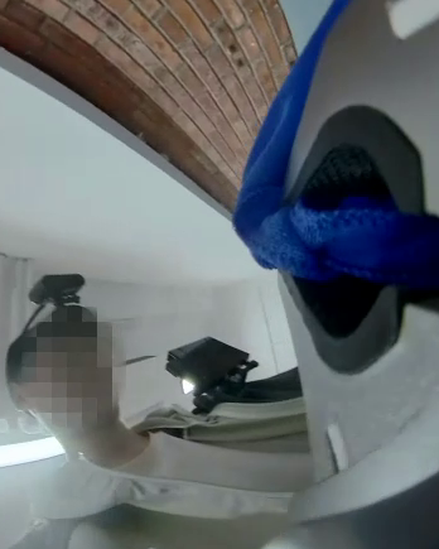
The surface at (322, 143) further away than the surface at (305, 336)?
no
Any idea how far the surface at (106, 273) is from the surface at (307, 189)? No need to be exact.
195 cm
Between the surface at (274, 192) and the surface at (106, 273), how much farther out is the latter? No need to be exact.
157 cm
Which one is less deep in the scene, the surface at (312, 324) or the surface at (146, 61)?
the surface at (312, 324)
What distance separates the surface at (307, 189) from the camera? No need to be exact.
8 cm
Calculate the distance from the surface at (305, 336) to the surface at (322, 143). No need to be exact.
8 cm
